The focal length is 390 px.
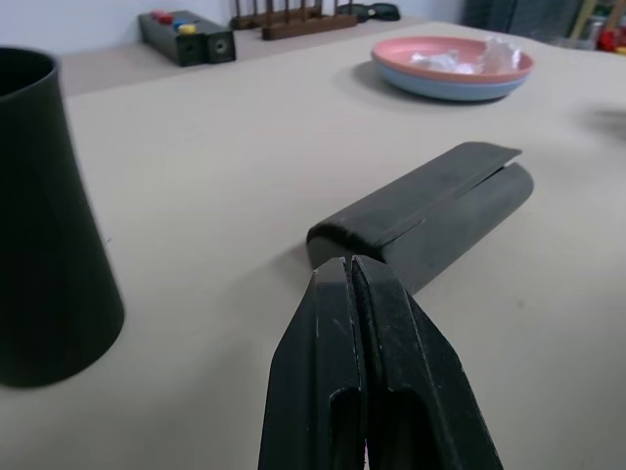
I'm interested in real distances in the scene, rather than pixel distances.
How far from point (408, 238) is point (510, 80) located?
0.33 meters

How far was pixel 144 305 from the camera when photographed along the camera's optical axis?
0.19 metres

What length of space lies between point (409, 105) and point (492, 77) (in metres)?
0.09

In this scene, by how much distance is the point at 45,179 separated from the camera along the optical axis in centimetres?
12.3

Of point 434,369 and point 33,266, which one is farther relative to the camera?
point 33,266

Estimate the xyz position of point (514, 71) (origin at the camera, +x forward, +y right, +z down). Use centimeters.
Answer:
(40.7, 21.6, -17.6)

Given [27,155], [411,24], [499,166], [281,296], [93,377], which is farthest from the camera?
[411,24]

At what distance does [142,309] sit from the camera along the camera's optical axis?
0.618 ft

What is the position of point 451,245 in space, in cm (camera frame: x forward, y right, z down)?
(21.0, 7.6, 0.5)

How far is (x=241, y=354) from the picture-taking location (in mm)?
169

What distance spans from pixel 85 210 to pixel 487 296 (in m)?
0.19

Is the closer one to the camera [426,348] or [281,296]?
[426,348]

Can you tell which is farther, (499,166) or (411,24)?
(411,24)

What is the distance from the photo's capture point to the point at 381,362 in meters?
0.06

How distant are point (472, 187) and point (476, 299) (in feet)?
0.22

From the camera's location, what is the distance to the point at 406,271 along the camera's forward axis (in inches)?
7.39

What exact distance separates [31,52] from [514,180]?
10.16 inches

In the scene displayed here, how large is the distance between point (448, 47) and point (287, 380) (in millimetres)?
571

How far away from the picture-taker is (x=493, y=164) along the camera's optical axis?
244 mm

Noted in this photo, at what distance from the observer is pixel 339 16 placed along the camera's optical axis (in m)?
0.71

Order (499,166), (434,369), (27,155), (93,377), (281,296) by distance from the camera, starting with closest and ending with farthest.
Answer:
1. (434,369)
2. (27,155)
3. (93,377)
4. (281,296)
5. (499,166)

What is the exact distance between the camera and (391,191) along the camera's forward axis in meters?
0.22

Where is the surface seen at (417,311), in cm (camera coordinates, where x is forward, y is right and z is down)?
(7.3, 2.0, 1.4)
